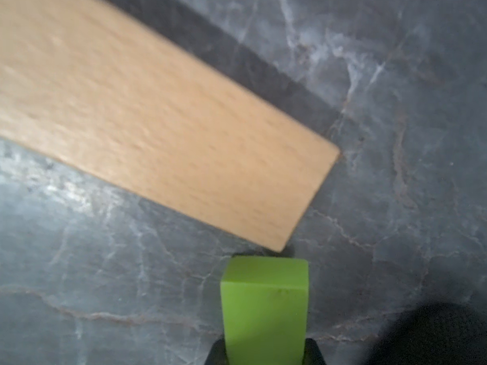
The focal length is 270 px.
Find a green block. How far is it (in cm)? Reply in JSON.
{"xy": [263, 285], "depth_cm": 7.6}
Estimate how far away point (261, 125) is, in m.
0.06
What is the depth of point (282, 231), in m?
0.07
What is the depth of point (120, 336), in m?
0.09
